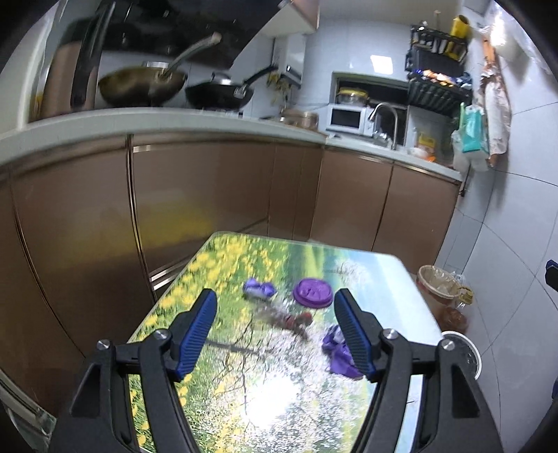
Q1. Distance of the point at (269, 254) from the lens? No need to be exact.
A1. 562 mm

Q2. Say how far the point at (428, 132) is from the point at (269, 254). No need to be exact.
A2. 1669 mm

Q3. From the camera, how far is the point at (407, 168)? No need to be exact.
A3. 1032 mm

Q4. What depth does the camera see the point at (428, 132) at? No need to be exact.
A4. 1256 mm

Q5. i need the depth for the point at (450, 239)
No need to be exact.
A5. 928 mm

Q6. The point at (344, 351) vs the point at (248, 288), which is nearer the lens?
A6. the point at (344, 351)

